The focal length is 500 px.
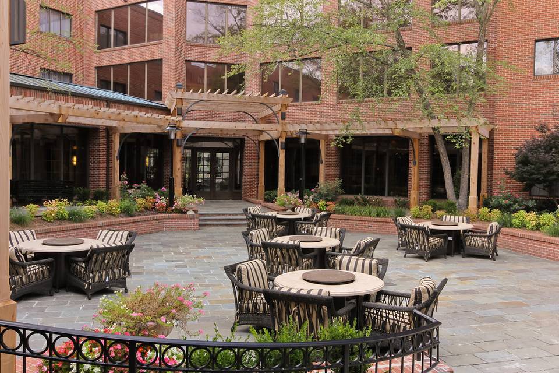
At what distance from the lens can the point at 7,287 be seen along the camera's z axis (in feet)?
12.8

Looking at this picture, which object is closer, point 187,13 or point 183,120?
point 183,120

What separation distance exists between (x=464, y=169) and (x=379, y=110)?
470 cm

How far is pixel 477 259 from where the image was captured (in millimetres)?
11977

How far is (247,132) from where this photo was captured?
69.8 ft

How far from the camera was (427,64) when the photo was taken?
768 inches

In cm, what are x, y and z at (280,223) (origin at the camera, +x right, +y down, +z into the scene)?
(2, 103, 1374)

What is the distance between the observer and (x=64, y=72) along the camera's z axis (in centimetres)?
2375

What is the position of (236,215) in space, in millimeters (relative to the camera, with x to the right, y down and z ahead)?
(-1597, 1097, 18484)

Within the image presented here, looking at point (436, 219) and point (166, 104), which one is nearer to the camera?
point (436, 219)

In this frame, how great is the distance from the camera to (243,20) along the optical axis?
23578mm

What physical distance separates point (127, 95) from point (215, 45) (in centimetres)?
472

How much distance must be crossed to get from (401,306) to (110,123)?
544 inches

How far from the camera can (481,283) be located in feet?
30.3

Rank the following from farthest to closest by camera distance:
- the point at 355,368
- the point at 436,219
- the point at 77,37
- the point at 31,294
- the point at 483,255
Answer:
1. the point at 77,37
2. the point at 436,219
3. the point at 483,255
4. the point at 31,294
5. the point at 355,368

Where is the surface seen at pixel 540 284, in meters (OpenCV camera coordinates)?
(4.89, 1.83, 9.30)

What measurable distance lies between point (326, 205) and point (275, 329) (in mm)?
12818

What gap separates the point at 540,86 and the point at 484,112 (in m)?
2.17

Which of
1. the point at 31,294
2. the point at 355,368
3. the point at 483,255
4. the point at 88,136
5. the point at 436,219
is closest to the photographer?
the point at 355,368

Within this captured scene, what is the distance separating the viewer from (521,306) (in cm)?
760

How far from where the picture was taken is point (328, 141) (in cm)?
2152

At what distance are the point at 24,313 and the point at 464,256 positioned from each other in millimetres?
9688

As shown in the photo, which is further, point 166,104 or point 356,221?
point 166,104
